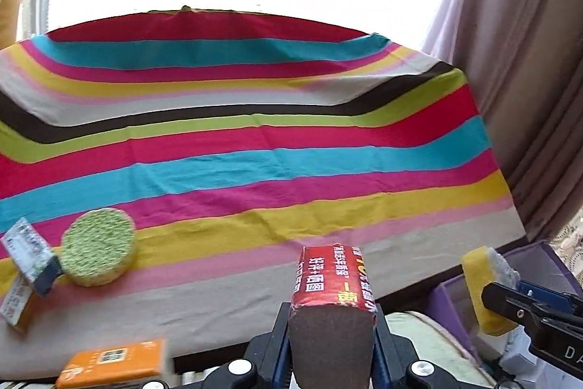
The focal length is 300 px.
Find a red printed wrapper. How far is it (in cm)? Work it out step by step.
Location: (334, 281)
Edge pixels: (296, 276), (368, 283)
Span in the image = sqrt((368 - 296)^2 + (283 - 276)^2) = 72 px
Actual span: about 2.6 cm
Depth = focal length * actual span / span in the image = 300 * 2.6 / 72 = 10.8 cm
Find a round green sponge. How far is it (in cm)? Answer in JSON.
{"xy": [97, 248], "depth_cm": 19.2}
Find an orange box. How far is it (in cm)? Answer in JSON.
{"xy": [112, 370], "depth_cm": 11.9}
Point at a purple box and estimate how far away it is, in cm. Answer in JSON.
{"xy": [540, 267], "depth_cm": 41.9}
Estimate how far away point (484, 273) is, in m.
0.185
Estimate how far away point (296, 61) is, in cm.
57.0
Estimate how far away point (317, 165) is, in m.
0.373
